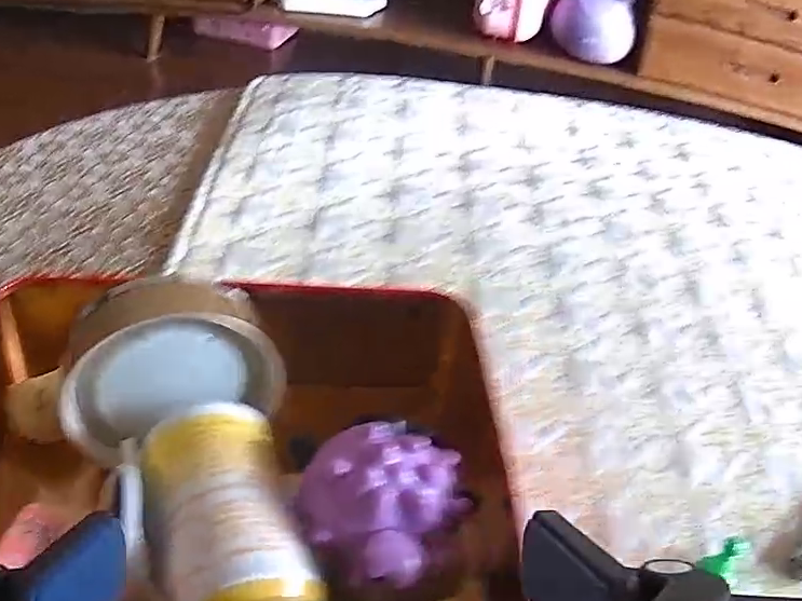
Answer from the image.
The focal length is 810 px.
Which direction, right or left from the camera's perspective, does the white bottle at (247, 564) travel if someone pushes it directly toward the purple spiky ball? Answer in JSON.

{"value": "right"}

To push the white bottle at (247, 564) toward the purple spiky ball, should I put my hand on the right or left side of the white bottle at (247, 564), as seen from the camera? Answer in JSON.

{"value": "left"}

